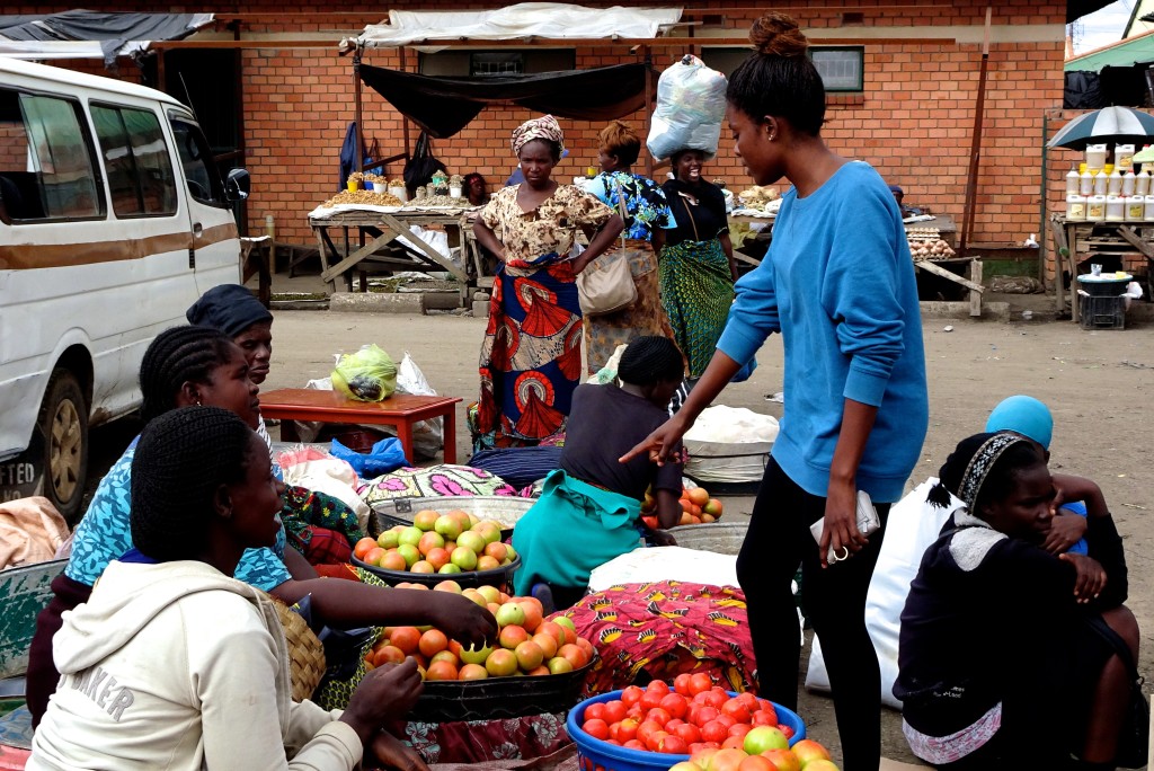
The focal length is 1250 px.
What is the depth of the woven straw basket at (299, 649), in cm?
277.2
